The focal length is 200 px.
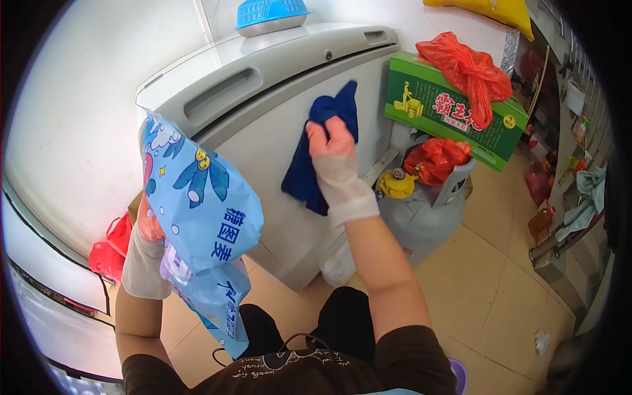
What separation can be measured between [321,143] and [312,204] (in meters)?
0.123

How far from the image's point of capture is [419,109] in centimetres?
39.4

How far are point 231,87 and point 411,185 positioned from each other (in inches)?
15.87

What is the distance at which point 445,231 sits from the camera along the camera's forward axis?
0.479 meters

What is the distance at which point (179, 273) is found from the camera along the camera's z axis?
17.3cm

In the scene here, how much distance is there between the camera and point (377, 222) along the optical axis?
0.316m

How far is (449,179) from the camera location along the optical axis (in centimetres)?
37.5

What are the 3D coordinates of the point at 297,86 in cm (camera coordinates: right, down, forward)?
(-2.2, -16.6, 25.7)

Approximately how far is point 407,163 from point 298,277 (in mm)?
570

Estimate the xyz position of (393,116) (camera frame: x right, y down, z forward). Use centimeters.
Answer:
(20.8, -22.0, 45.8)

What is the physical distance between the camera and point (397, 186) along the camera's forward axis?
1.384 feet

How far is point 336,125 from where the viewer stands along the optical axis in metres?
0.300

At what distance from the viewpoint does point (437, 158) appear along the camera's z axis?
16.49 inches

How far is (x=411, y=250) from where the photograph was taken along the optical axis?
22.39 inches

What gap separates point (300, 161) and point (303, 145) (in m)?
0.028

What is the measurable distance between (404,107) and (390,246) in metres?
0.339

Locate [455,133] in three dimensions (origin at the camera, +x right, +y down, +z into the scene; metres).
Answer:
(0.332, -0.157, 0.364)
